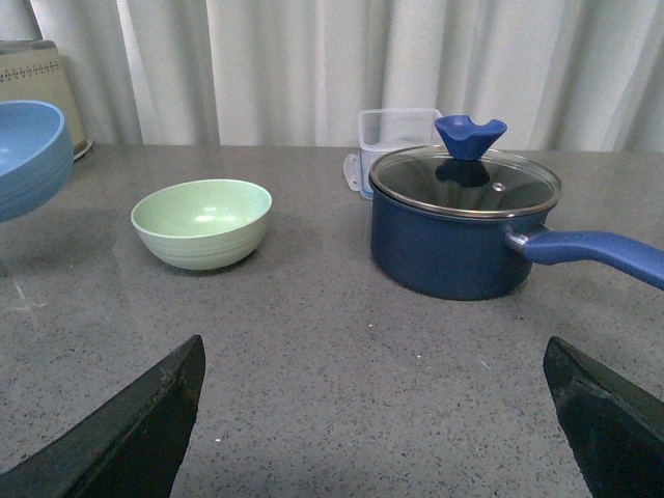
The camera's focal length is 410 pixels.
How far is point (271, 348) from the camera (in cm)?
31.6
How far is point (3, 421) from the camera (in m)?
0.260
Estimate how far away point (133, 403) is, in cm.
7.4
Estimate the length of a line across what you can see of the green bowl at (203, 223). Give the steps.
Real size ~ 12.3 cm
Edges: (133, 224), (267, 224)
Size in the image = 267 - 133 = 134 px
